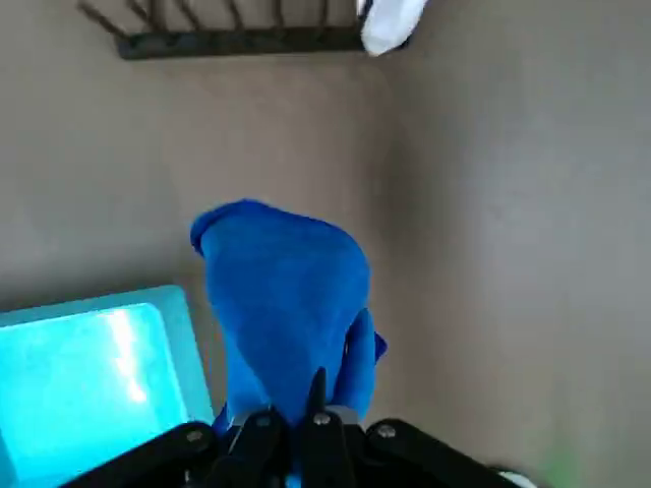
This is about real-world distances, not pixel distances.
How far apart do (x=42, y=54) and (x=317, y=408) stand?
1.615 ft

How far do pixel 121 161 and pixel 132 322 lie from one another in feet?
0.625

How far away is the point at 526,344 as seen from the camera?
509mm

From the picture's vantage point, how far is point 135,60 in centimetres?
42.1

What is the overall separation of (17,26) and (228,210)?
1.332 feet

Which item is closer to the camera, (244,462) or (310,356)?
(244,462)

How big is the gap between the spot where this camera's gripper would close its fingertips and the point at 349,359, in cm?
2.6

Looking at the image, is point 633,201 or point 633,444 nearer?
point 633,201

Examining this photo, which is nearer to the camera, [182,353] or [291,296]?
[291,296]

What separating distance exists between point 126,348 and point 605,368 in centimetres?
61.9

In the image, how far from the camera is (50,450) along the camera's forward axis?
1.624ft

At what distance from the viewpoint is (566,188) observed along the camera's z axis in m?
0.475

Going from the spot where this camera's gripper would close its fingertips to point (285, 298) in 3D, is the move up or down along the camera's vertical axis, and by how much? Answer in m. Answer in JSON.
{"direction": "up", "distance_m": 0.033}

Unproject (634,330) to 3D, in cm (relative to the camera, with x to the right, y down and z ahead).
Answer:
(40.5, 11.2, 51.5)

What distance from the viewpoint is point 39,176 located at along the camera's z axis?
438mm

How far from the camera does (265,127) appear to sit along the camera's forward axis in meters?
0.443

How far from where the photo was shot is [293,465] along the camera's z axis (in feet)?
0.388

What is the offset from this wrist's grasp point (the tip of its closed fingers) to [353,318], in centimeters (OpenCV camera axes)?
(2.1, -2.1, 2.5)

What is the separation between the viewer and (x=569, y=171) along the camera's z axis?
0.471 metres

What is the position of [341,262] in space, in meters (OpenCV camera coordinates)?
(0.007, 0.008, 0.181)

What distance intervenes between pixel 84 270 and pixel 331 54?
377 millimetres

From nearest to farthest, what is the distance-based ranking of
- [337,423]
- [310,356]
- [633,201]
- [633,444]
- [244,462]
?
[244,462]
[337,423]
[310,356]
[633,201]
[633,444]

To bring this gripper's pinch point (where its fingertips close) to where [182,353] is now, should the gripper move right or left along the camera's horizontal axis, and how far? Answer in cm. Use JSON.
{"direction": "left", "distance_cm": 14.8}

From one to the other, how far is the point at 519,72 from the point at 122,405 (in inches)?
24.44

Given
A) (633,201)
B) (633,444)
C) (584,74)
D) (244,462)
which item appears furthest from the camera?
(633,444)

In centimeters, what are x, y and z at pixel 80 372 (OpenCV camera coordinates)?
(-30.1, 15.5, 47.8)

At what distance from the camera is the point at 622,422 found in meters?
0.539
